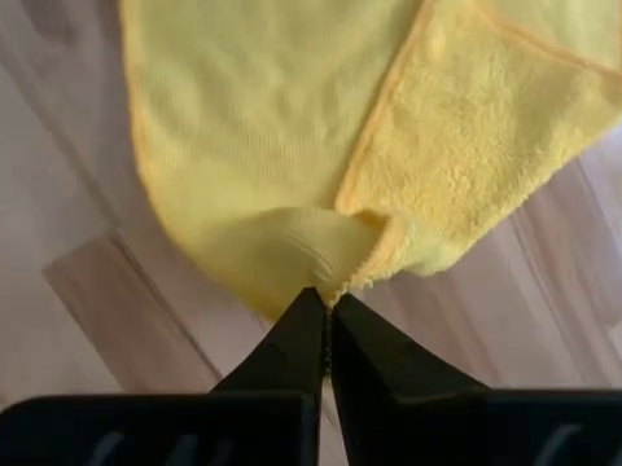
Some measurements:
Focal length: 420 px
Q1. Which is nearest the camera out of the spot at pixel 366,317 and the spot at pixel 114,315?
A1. the spot at pixel 366,317

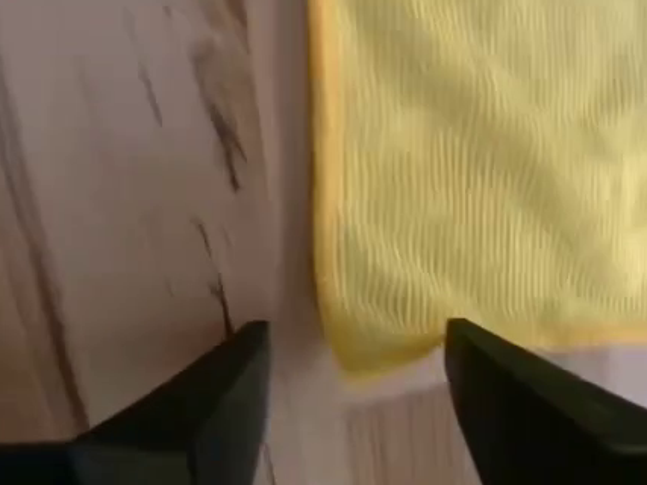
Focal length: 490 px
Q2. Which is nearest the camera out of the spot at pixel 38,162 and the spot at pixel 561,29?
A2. the spot at pixel 38,162

